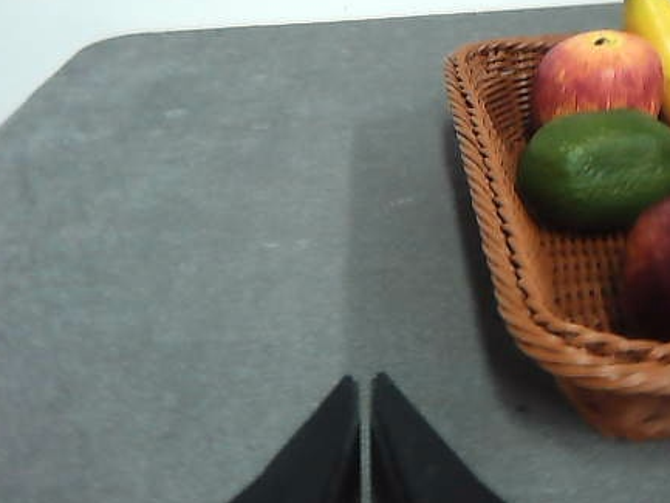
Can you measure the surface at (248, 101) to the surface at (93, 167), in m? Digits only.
0.135

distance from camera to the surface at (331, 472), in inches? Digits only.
3.5

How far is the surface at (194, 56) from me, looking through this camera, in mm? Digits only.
650

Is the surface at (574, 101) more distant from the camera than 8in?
yes

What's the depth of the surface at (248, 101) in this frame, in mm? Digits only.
543

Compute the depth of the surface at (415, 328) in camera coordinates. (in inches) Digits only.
12.2

